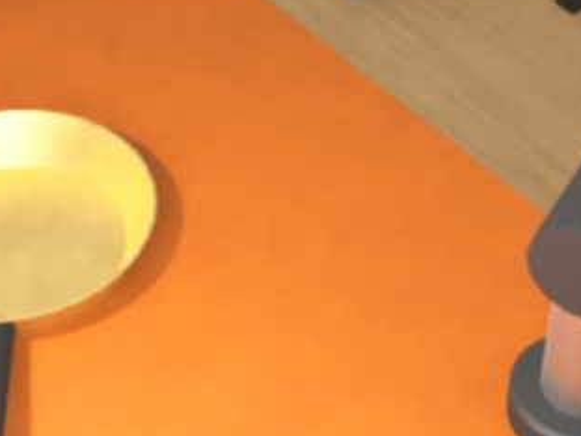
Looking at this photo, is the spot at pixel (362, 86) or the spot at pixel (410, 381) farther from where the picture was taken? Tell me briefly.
It's the spot at pixel (362, 86).
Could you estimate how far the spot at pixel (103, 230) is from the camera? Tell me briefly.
It's about 4.6 ft away.
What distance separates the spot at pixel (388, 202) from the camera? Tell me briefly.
The spot at pixel (388, 202) sits about 4.7 ft away.
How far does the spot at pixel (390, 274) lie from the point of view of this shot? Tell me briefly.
Roughly 4.5 ft from the viewpoint.
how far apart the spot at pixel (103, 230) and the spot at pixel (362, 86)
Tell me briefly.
They're about 0.9 ft apart.
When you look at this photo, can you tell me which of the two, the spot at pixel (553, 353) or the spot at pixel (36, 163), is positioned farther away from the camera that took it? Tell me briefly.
The spot at pixel (36, 163) is farther.
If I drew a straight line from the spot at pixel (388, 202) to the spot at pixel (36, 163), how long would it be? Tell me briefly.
They're about 1.0 ft apart.
